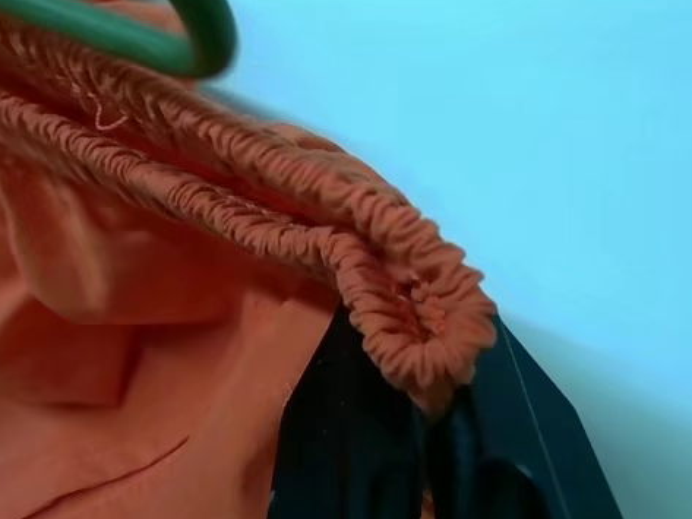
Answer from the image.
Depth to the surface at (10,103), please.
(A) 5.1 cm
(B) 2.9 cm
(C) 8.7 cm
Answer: C
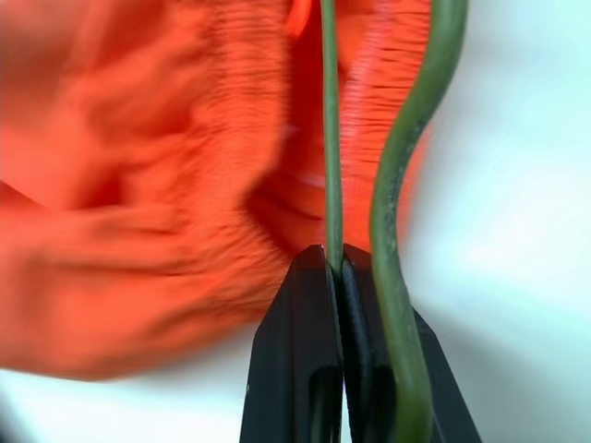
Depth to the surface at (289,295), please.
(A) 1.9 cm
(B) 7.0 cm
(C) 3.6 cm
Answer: B
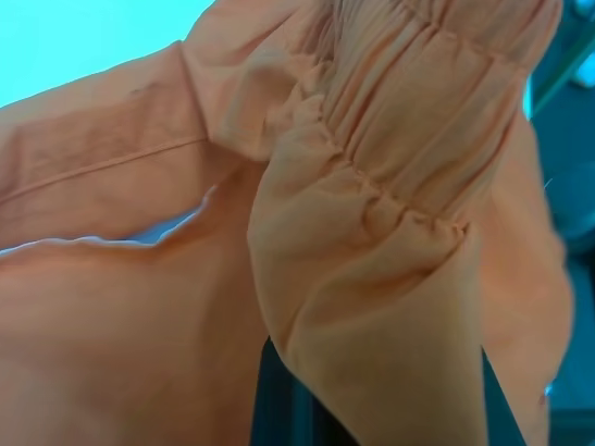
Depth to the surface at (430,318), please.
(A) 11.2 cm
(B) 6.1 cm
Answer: B
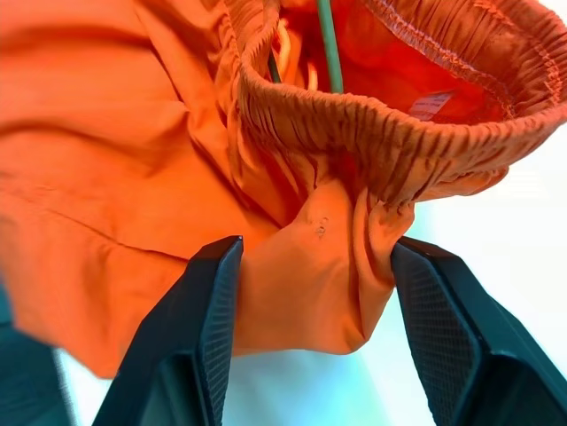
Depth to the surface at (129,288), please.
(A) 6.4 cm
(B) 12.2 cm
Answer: B
